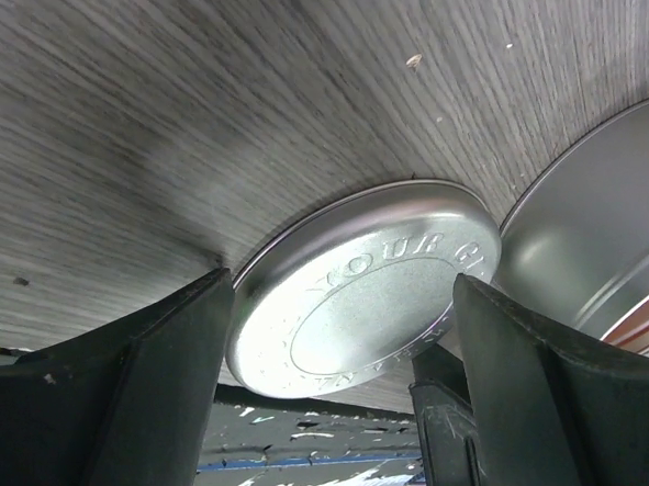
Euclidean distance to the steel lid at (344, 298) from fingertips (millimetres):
20
